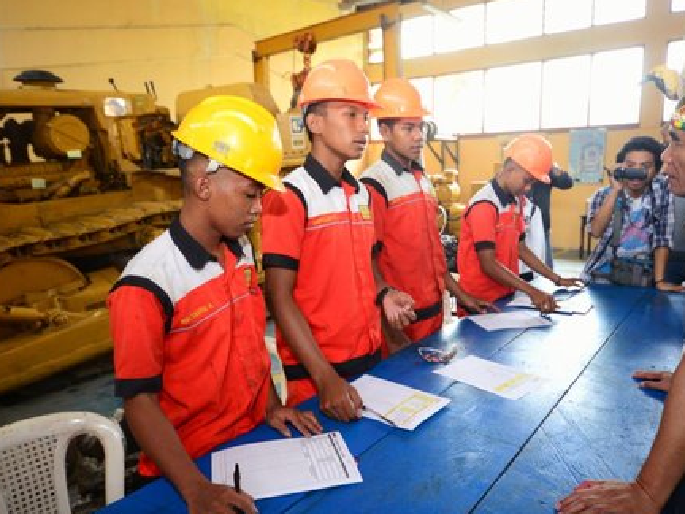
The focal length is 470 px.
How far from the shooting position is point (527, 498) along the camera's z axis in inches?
47.0

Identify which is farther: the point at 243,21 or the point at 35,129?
the point at 243,21

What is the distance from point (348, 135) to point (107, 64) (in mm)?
8999

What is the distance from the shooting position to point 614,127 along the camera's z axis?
10.5 meters

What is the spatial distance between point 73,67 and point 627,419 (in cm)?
1012

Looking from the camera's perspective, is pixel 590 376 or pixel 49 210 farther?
pixel 49 210

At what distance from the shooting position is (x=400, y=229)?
2819mm

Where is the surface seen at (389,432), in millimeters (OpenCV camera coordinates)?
(154, 565, 1522)

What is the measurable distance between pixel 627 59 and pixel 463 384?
37.6 feet

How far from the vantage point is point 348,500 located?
47.5 inches

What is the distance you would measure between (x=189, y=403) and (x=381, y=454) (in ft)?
2.16

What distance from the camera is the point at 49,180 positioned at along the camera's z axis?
516 centimetres

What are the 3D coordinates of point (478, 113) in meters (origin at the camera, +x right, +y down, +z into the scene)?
(3.75, -3.94, 12.85)

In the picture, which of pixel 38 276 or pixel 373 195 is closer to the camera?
pixel 373 195

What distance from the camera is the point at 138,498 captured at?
1266 mm

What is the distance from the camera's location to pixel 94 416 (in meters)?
1.71

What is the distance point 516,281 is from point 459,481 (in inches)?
72.6

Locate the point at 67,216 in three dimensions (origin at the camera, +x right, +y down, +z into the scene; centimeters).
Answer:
(-289, -43, 513)

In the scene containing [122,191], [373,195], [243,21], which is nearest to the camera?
[373,195]

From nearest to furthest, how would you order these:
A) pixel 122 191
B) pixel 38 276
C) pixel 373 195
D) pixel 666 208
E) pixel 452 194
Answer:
pixel 373 195
pixel 666 208
pixel 38 276
pixel 122 191
pixel 452 194

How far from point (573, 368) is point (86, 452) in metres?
2.85

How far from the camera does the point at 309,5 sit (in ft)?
44.1

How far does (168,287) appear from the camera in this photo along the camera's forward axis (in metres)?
1.49
